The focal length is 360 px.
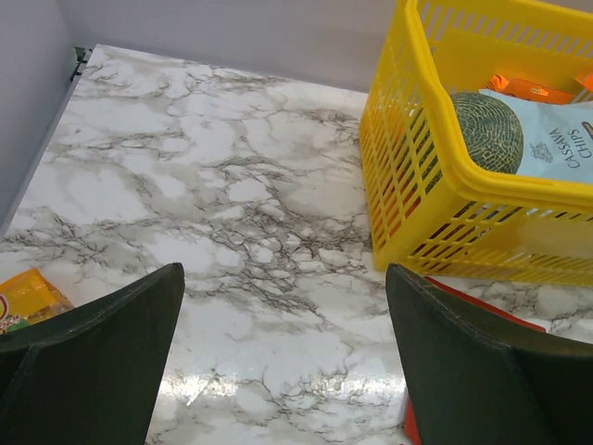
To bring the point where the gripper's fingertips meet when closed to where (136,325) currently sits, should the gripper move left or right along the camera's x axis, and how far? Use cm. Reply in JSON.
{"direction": "left", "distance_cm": 4.2}

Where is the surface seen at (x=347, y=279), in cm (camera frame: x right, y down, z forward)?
(6.2, 6.7, 46.3)

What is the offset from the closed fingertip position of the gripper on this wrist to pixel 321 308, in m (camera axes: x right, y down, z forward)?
(0.033, 0.079, 0.287)

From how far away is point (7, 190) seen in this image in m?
0.426

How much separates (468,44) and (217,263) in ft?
1.427

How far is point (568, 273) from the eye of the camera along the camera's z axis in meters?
0.470

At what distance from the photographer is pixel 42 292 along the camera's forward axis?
0.316 meters

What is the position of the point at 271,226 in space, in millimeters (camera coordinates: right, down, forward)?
(-37, 0, 478)

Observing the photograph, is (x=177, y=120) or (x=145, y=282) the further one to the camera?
(x=177, y=120)

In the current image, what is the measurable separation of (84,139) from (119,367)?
481mm

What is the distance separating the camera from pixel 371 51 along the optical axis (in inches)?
23.66

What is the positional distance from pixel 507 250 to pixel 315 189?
0.835 ft

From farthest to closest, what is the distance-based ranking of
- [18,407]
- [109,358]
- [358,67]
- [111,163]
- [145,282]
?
1. [358,67]
2. [111,163]
3. [145,282]
4. [109,358]
5. [18,407]

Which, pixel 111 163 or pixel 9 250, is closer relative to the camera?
pixel 9 250

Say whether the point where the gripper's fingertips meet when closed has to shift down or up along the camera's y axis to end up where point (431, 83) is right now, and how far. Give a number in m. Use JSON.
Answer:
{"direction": "up", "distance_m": 0.139}

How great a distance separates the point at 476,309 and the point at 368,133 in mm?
456

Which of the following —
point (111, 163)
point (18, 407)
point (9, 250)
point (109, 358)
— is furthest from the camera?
point (111, 163)

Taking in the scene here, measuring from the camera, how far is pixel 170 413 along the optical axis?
0.351 m

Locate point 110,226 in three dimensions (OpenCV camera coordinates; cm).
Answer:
(-22.6, 0.0, 43.2)

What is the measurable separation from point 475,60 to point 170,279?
0.530m

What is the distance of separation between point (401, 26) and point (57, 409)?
417 mm

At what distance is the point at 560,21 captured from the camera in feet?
1.508

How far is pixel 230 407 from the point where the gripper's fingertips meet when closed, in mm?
277

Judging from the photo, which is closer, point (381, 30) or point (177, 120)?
point (177, 120)

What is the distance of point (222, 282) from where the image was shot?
42.7 cm

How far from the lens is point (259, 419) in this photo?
364mm

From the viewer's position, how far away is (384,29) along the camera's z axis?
0.570 metres
